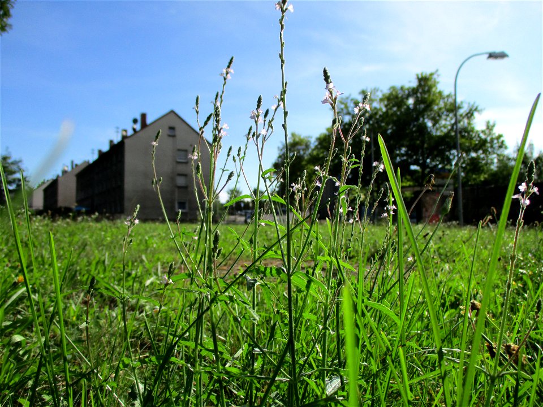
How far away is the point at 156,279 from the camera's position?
9.94ft

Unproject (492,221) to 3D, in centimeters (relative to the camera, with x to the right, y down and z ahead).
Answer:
(1243, 103, 2066)

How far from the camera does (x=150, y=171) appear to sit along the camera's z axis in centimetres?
3725

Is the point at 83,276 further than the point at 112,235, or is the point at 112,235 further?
the point at 112,235

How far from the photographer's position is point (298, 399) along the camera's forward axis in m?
0.82

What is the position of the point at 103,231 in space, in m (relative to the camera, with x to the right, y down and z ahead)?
(-3.56, 0.59, 7.77)

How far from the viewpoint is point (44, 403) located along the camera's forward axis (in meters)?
1.32

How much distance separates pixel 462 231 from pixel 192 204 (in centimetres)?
3557

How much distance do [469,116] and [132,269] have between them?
115 ft

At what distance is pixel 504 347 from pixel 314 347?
0.57 meters

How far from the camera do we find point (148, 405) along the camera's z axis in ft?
3.35

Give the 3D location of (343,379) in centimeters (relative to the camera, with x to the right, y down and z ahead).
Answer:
(21, 51, 106)

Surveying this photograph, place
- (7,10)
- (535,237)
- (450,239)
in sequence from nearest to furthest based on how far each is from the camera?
(535,237) → (450,239) → (7,10)

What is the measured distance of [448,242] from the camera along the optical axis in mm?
5730

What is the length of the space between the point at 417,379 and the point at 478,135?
35308 mm

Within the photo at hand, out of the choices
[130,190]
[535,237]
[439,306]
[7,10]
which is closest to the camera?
[439,306]

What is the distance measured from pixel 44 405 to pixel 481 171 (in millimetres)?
35322

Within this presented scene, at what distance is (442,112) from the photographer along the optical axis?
105ft

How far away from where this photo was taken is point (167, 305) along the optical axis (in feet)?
7.14

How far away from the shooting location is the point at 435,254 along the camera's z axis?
3.05 m

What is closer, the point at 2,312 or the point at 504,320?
the point at 504,320

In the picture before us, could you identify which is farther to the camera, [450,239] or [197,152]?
[450,239]

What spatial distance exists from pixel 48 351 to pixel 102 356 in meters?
0.95
